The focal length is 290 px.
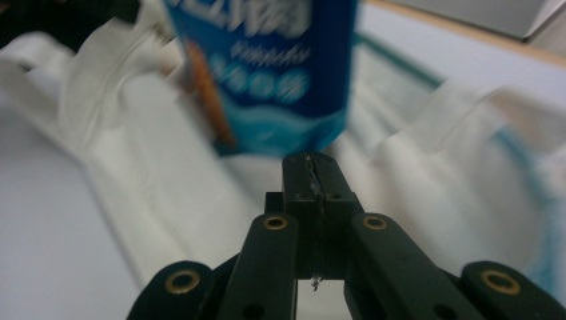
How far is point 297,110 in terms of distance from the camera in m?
0.156

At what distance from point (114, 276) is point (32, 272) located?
6.0cm

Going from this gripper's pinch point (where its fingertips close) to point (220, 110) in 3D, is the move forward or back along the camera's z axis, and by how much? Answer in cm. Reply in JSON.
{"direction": "forward", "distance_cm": 7.4}

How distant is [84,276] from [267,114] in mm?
167

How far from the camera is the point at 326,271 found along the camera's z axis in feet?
0.266

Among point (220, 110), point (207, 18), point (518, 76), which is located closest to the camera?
point (207, 18)

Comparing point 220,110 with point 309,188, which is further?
point 220,110

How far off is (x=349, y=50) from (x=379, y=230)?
0.291 feet

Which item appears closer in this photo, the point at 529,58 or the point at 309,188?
the point at 309,188

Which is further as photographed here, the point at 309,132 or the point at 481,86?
the point at 481,86

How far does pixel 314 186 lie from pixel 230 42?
9.3cm

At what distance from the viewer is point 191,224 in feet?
0.531

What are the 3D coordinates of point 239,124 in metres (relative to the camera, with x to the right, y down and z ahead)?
(-0.027, -0.022, 0.180)

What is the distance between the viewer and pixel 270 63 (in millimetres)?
140

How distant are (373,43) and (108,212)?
33.1cm

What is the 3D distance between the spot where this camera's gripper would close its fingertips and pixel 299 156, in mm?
8

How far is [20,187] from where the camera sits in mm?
247

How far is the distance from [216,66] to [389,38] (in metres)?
0.276

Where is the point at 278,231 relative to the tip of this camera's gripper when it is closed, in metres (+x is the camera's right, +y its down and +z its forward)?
(-0.010, 0.011, -0.043)

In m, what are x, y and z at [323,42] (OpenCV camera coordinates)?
(0.018, -0.052, 0.127)

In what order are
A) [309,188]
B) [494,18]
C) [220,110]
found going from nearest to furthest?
1. [309,188]
2. [220,110]
3. [494,18]

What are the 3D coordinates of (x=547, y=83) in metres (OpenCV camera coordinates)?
(0.258, -0.074, 0.280)

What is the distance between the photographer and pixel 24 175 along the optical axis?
255mm

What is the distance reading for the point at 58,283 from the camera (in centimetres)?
19.4

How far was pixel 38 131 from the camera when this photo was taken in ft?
0.956

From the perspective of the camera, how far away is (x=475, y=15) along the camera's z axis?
55.63 inches

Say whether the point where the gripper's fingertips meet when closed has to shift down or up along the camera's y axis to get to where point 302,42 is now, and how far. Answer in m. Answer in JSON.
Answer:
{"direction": "up", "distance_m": 0.059}
